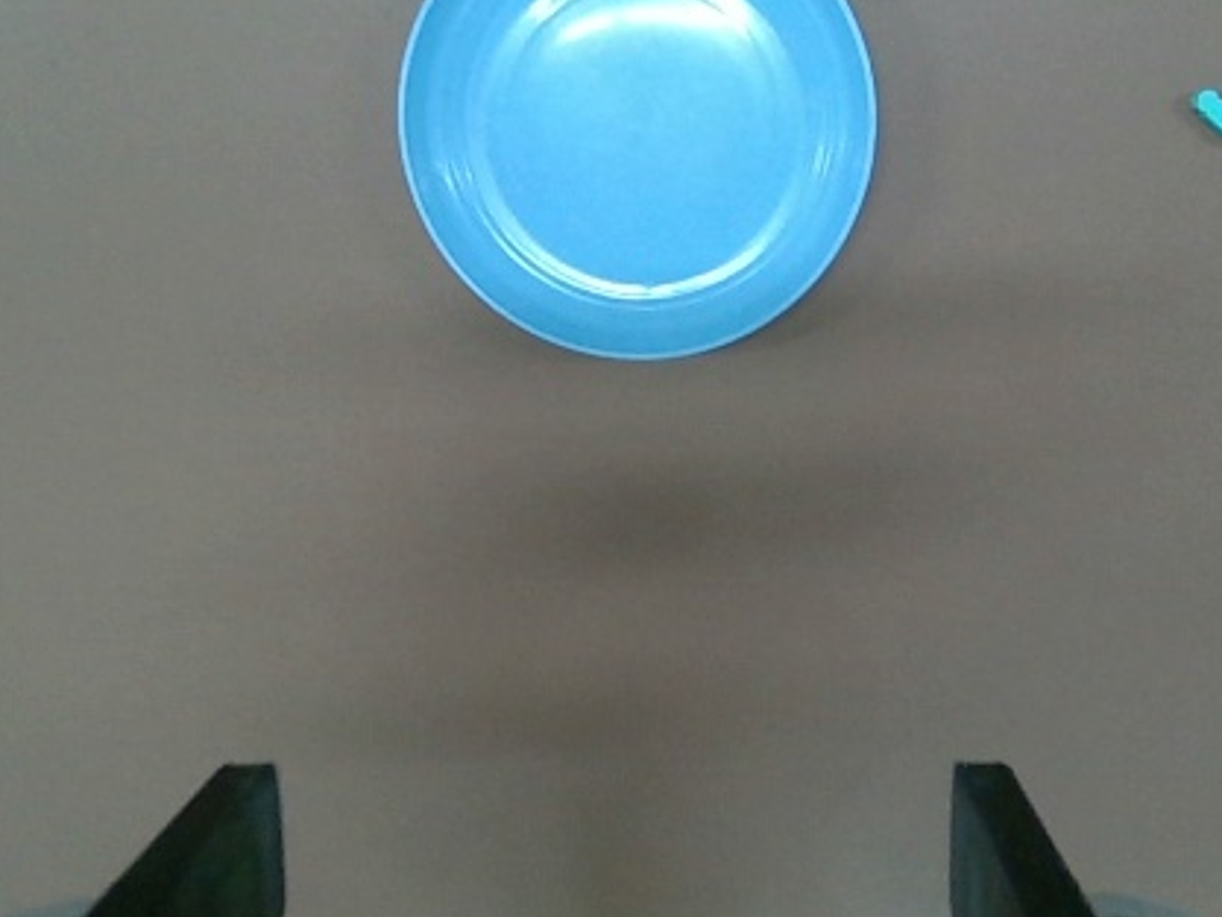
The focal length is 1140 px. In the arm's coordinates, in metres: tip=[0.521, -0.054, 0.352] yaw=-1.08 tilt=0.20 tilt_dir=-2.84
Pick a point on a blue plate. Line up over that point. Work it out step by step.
Blue plate: at (640, 118)
Spot straight below the gripper: (696, 279)
Gap right in the image ≈ -0.023 m
Gap up in the image ≈ 0.069 m
Image right, in the arm's axes = (cos(yaw), sin(yaw)) = (cos(-1.08), sin(-1.08)) = (0.471, -0.882)
Image up, in the arm's axes = (-sin(yaw), cos(yaw)) = (0.882, 0.471)
Move = gap right · image right + gap up · image up = -0.023 · (0.471, -0.882) + 0.069 · (0.882, 0.471) = (0.050, 0.053) m
New position = tip + move = (0.521, -0.054) + (0.050, 0.053) = (0.571, -0.001) m
Length of the move = √(0.050² + 0.053²) = 0.073 m
Lined up already (within 0.02 m)? 0.073 ≥ 0.02, so no
